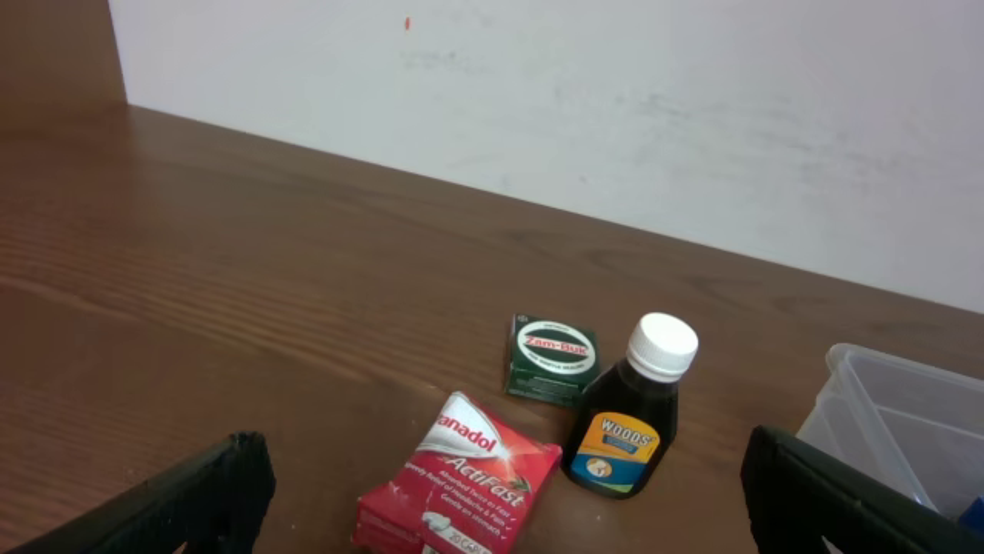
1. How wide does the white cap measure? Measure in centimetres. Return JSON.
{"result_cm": 2.8}
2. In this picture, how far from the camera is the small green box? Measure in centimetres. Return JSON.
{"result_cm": 33.5}
